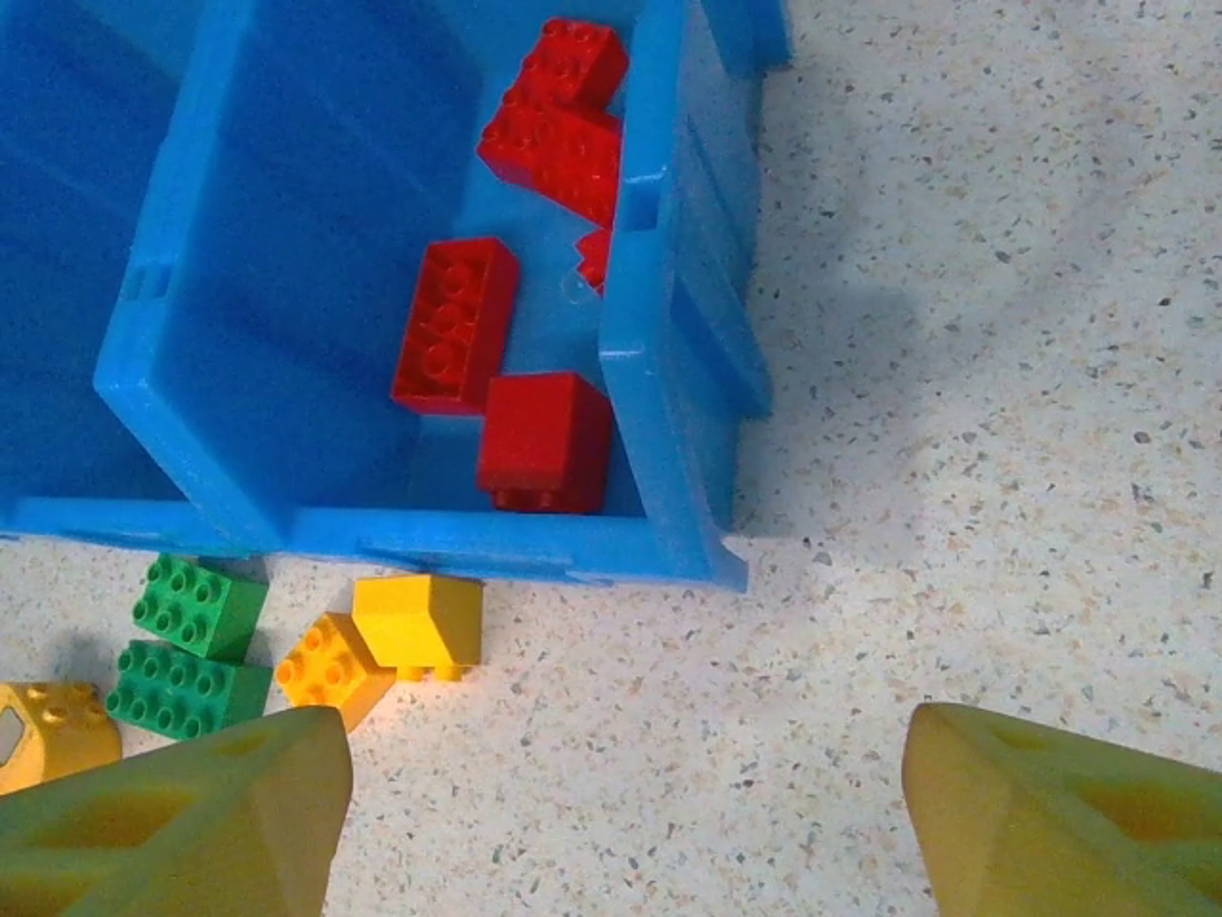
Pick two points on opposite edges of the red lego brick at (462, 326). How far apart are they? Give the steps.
True size ~ 3.8 cm
Endpoints: (412, 314), (506, 337)
Size in pixels = sqrt((506 - 412)**2 + (337 - 314)**2) = 97 px
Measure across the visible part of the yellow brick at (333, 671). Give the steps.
True size ~ 3.4 cm
Endpoints: (300, 642), (371, 705)
Size in pixels = sqrt((371 - 300)**2 + (705 - 642)**2) = 95 px
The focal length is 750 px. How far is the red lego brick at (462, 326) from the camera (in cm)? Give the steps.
Depth = focal length * true size / size in pixels = 750 * 3.8 / 97 = 29.4 cm
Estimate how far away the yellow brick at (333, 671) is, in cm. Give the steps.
Depth = focal length * true size / size in pixels = 750 * 3.4 / 95 = 26.8 cm
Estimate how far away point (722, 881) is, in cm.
21.3
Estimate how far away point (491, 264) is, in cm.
27.2
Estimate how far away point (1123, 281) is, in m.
0.21
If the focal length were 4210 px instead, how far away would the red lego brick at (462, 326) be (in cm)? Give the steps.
Depth = focal length * true size / size in pixels = 4210 * 3.8 / 97 = 164.9 cm
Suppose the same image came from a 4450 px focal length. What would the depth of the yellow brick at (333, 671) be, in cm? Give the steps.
Depth = focal length * true size / size in pixels = 4450 * 3.4 / 95 = 159.3 cm
